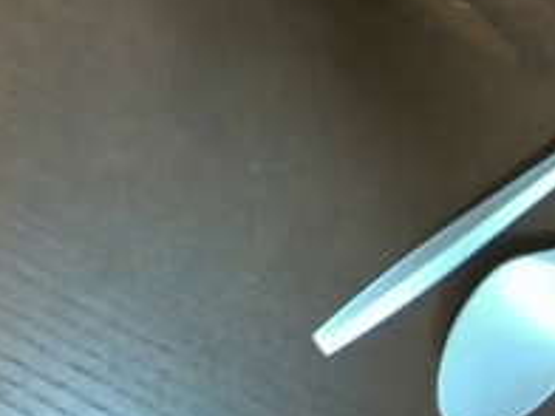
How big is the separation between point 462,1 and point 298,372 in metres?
0.13

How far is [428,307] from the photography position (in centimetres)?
30.0

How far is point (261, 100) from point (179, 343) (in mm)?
82

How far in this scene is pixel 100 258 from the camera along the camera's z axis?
293mm

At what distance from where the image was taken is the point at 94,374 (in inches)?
11.59

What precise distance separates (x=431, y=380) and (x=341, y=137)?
8.2cm

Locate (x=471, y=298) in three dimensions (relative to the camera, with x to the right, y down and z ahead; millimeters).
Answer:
(60, 28, 299)

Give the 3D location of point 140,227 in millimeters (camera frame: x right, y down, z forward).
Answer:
(-44, 6, 294)

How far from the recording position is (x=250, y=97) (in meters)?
0.29

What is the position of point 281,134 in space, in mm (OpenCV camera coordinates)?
(1, -24, 295)

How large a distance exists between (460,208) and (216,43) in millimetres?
94

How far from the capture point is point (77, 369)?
11.58 inches

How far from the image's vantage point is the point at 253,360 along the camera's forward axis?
29.7 cm

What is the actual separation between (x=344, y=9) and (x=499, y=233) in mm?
87

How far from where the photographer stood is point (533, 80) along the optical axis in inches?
11.77

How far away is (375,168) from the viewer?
29.7cm

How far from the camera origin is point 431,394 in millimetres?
301

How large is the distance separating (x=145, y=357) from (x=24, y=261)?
50 millimetres
